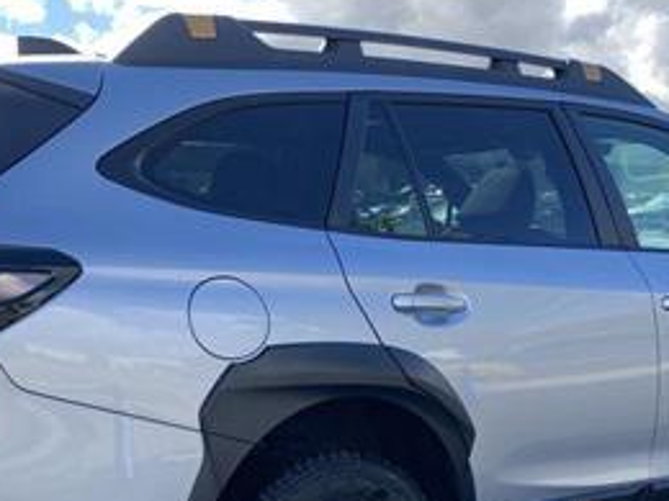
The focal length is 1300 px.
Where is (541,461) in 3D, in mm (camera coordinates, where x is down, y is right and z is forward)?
(629, 619, 3852)

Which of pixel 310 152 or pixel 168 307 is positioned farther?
pixel 310 152

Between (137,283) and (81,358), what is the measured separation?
23cm

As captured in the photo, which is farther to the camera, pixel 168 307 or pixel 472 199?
pixel 472 199

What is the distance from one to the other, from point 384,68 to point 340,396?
1096mm

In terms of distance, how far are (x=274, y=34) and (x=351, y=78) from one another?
25 centimetres

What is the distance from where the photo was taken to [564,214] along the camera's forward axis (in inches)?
163

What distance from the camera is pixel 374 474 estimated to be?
3456mm

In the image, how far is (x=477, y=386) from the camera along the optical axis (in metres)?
3.64

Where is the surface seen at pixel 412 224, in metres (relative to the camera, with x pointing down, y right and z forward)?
(-0.07, 0.22, 3.70)

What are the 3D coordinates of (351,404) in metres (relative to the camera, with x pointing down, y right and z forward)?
(0.41, 0.04, 3.48)

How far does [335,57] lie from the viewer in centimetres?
385

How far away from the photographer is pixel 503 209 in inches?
157

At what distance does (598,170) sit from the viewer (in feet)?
14.1

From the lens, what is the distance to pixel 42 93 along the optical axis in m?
3.25

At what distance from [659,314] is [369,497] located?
127cm

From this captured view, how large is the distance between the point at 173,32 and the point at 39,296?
3.22ft

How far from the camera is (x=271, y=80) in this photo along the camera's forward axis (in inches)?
144

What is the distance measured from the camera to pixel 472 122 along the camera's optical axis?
13.4ft

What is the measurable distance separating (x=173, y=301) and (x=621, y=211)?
1.80 metres

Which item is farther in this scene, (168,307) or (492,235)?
(492,235)
